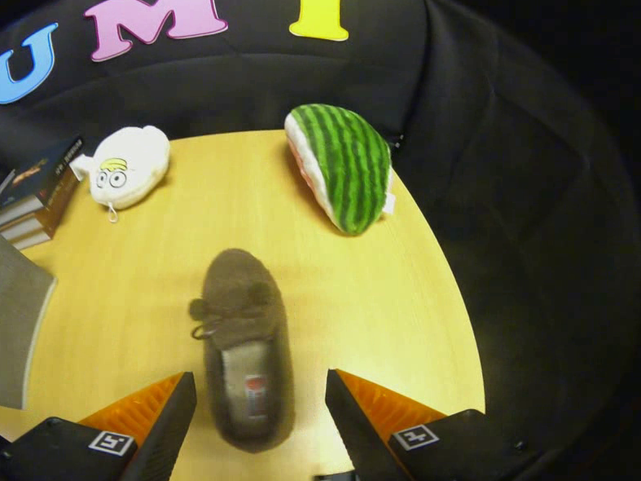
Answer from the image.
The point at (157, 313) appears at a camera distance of 0.265 m.
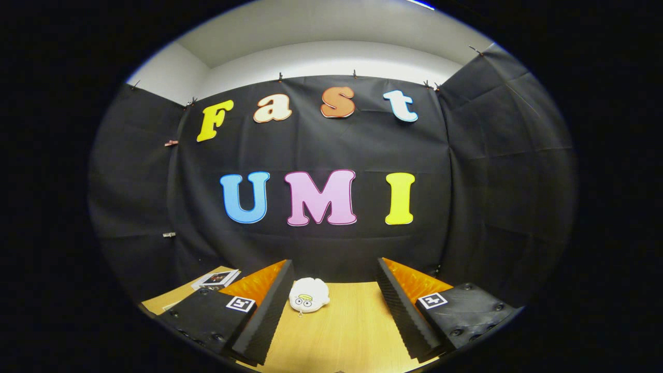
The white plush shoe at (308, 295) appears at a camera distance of 0.511 m.
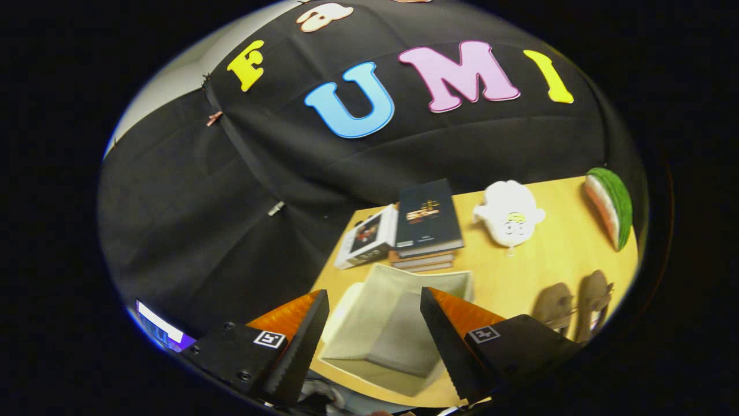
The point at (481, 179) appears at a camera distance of 0.681 m.
